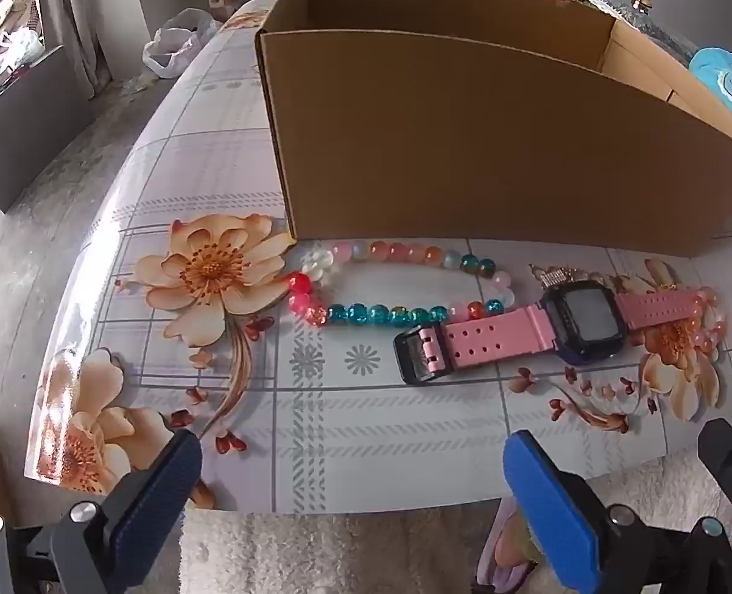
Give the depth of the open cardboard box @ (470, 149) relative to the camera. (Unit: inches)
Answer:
~5.6 inches
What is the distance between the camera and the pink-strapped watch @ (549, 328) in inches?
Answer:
~6.2 inches
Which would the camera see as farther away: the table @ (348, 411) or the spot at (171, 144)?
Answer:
the spot at (171, 144)
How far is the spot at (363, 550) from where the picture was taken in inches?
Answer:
~5.8 inches
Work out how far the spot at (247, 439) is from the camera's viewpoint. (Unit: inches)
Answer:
~5.4 inches
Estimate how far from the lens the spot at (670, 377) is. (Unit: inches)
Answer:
~6.2 inches
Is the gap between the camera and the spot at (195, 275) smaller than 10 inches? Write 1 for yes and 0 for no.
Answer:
1
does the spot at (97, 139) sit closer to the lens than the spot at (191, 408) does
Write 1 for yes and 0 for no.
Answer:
0
